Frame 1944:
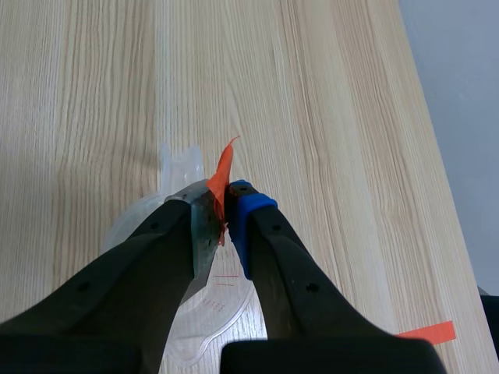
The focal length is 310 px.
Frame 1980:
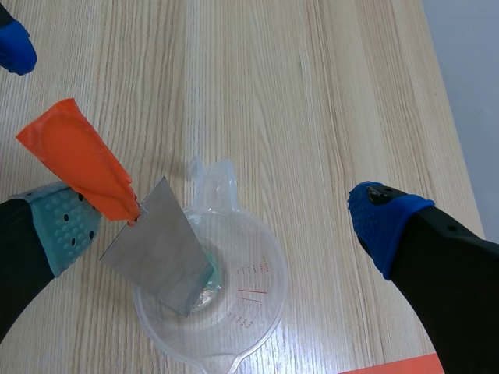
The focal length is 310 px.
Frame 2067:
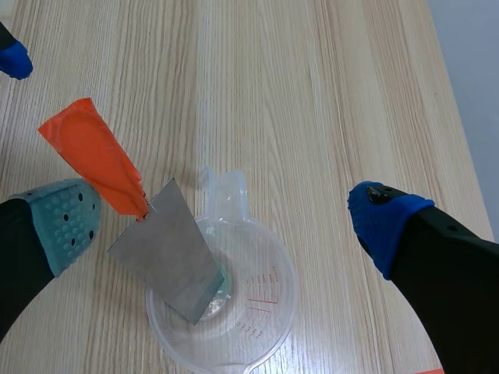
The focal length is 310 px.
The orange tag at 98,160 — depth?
around 4 in
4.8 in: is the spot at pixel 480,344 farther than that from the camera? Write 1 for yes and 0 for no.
0
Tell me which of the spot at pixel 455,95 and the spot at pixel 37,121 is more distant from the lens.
the spot at pixel 455,95
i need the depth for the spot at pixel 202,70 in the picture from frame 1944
around 13 in
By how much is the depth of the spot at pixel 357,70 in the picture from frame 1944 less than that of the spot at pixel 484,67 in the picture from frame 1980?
8 in
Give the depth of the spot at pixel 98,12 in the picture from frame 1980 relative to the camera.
around 12 in
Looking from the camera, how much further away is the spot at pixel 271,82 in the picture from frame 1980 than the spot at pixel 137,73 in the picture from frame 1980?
around 2 in
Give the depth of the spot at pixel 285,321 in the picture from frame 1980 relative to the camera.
around 11 in
